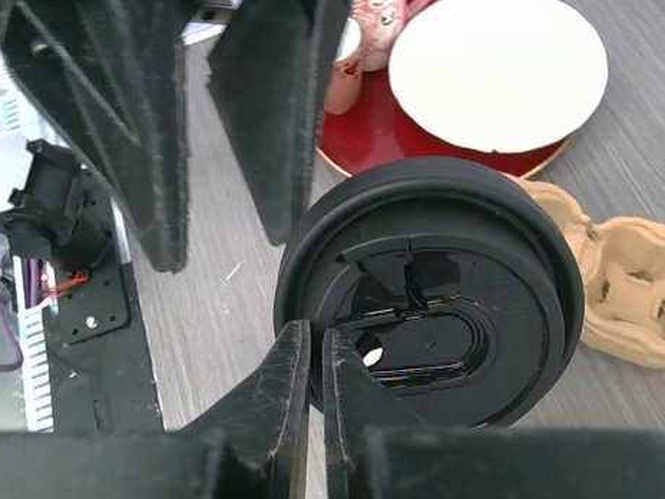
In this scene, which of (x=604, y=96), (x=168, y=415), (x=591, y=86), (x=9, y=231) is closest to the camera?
(x=9, y=231)

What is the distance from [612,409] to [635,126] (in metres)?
0.285

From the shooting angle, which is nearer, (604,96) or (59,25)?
(59,25)

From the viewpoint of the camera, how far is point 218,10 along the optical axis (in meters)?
0.196

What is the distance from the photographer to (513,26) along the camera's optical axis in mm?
600

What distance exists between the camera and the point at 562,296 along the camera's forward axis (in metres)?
0.156

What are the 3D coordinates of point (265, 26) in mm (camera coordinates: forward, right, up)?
(178, -21, 70)

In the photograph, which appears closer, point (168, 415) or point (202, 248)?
point (168, 415)

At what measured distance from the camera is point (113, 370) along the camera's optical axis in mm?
530

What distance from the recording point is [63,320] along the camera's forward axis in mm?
554

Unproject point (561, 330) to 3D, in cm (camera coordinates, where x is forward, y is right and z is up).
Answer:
(14.8, 6.0, -2.1)

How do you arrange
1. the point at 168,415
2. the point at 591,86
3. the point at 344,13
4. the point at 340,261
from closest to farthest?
the point at 340,261
the point at 344,13
the point at 168,415
the point at 591,86

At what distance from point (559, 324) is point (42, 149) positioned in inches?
18.05

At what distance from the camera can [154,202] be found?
156 millimetres

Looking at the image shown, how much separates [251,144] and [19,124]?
610 mm

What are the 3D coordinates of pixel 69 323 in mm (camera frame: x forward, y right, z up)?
(551, -262, -74)

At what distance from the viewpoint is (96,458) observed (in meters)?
0.033

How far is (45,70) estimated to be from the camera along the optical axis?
162 millimetres

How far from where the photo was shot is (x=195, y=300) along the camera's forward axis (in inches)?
21.68

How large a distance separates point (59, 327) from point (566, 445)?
0.598 metres

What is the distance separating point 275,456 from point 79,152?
5.04 inches

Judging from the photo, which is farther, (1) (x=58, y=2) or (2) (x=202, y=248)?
(2) (x=202, y=248)

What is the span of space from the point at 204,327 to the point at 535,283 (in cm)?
43.8
